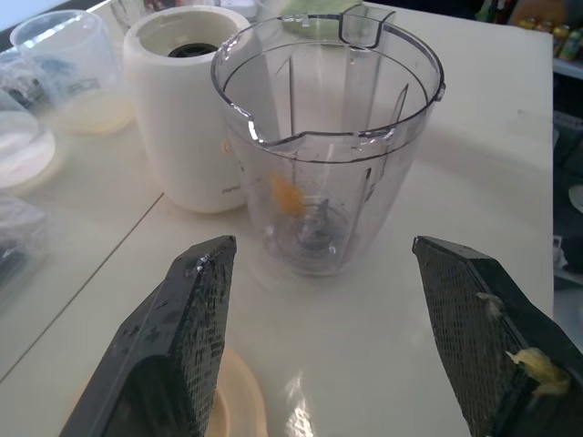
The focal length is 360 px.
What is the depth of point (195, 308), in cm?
6.6
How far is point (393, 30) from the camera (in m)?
0.23
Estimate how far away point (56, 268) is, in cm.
33.2
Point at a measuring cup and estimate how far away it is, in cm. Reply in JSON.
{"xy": [329, 95], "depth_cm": 27.7}
